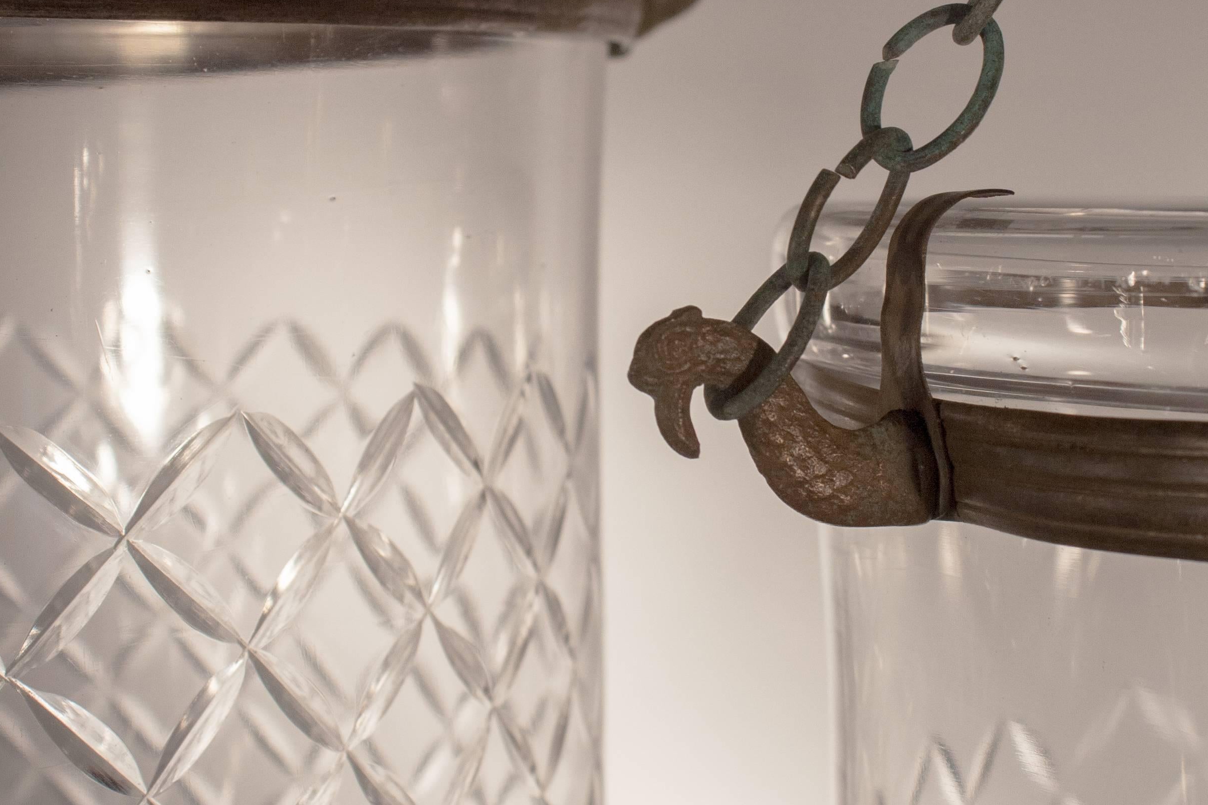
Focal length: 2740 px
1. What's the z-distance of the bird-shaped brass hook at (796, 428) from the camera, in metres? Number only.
0.305
